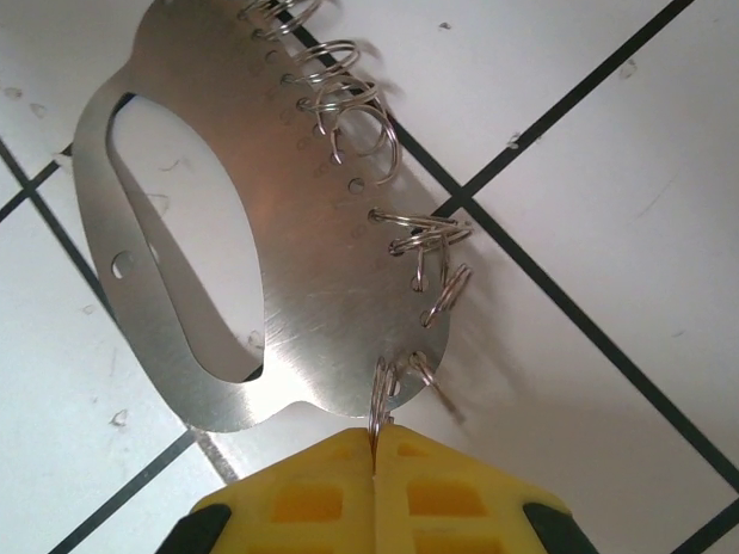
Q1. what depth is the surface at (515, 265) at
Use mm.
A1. Approx. 125 millimetres

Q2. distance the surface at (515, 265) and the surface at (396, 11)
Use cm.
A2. Approx. 8.4 centimetres

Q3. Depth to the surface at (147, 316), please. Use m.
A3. Approx. 0.141 metres

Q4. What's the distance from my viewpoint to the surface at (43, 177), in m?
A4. Approx. 0.154 metres

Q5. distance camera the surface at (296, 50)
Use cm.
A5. Approx. 14.5 centimetres

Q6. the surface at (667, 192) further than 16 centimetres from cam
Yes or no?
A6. No

